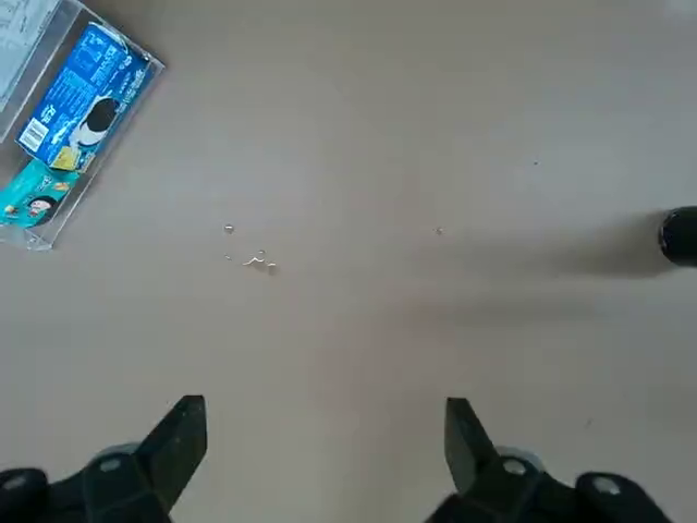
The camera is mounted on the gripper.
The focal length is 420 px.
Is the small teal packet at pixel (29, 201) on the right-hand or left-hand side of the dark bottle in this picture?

left

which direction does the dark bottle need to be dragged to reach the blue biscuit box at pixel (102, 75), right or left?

left

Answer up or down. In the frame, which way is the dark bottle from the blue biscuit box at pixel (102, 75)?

down

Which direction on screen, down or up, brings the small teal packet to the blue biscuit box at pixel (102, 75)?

up

